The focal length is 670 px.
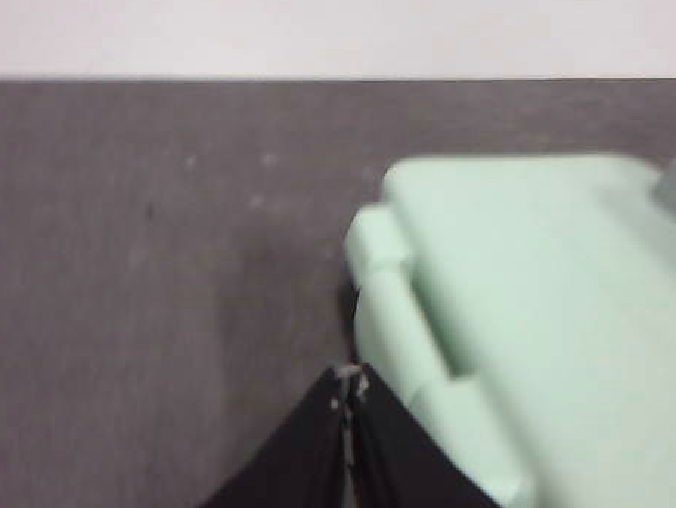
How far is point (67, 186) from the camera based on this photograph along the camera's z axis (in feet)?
1.622

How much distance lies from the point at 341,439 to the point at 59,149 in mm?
504

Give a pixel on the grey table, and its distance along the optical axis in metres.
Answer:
[89, 316], 0.377 metres

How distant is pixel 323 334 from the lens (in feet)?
1.241

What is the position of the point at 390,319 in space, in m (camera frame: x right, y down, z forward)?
(0.022, 0.028, 0.282)

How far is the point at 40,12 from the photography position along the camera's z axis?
2.089 ft

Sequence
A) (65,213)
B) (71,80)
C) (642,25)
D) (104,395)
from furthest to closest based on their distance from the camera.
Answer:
(642,25) → (71,80) → (65,213) → (104,395)

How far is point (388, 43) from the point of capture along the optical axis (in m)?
0.722

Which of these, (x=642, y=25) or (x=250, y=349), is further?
(x=642, y=25)

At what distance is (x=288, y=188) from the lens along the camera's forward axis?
516 millimetres

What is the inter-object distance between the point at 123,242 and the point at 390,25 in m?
0.411

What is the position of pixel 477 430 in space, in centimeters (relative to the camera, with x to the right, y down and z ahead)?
(4.6, 5.9, 22.5)

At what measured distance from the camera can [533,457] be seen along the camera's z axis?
21.1 centimetres

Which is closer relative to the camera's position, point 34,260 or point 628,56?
point 34,260

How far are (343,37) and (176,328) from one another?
441mm

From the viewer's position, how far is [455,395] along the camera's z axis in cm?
23.9

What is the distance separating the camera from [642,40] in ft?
2.564

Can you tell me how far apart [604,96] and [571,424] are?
617 millimetres
